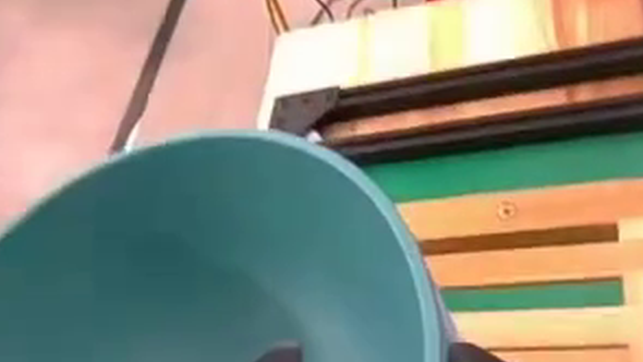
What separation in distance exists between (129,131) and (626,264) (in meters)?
2.138

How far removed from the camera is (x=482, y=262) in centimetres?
27.9

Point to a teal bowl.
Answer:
(155, 352)

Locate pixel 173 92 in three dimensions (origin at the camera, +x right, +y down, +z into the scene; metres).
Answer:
(-0.478, -0.280, 2.302)

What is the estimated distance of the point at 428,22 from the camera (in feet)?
2.077

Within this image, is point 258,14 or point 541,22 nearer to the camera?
point 541,22

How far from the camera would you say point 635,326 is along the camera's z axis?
9.56 inches

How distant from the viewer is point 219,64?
230.2cm

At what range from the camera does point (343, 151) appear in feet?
1.890

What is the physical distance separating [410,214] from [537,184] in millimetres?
225

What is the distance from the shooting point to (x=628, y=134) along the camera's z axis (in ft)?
1.631

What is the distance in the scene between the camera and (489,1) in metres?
0.622

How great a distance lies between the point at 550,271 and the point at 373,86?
353mm

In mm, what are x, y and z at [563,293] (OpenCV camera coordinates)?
(90, 42, 260)

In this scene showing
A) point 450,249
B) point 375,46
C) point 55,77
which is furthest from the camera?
point 55,77

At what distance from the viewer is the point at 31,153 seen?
2389 mm

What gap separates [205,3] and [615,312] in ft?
8.053
